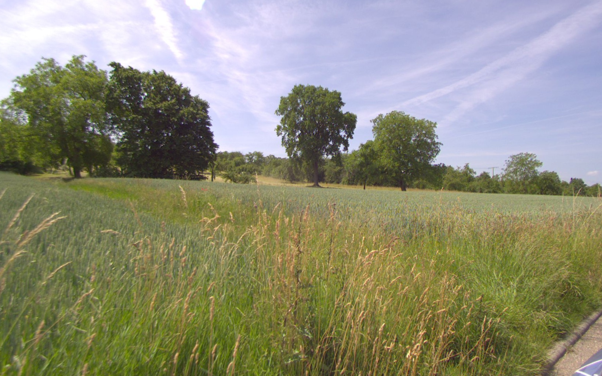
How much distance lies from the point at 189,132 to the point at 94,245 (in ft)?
127

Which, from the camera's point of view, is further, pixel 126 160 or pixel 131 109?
pixel 131 109

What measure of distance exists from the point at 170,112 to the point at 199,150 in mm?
5226

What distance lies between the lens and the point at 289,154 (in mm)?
74254

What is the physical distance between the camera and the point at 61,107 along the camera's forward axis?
40.5m

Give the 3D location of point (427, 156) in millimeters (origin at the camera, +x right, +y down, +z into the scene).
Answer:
(23724, -5724, 68756)

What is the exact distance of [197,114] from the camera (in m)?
41.1

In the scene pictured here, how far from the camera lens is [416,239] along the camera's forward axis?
6.05m

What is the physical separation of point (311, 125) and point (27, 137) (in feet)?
145

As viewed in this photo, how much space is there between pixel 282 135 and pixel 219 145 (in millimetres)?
29187

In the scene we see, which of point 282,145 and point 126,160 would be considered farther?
point 282,145

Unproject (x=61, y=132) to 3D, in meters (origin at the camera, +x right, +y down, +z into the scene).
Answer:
(-25.05, -5.54, 37.77)

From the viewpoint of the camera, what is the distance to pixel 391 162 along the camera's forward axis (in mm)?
65696

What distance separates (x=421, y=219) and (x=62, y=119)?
4078cm

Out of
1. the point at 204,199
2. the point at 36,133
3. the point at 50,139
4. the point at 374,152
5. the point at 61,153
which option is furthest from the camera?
the point at 374,152

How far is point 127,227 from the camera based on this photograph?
470cm

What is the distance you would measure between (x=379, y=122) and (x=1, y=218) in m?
70.9

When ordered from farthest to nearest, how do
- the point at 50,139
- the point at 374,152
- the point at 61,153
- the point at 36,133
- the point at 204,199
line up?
the point at 374,152 > the point at 50,139 > the point at 61,153 > the point at 36,133 > the point at 204,199

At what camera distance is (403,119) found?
65.2m

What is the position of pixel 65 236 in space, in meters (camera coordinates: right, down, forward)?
(-2.53, 0.50, 3.87)

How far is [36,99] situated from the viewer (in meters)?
36.0

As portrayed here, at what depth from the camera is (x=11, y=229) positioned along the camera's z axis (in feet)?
12.4

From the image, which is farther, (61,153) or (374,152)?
(374,152)
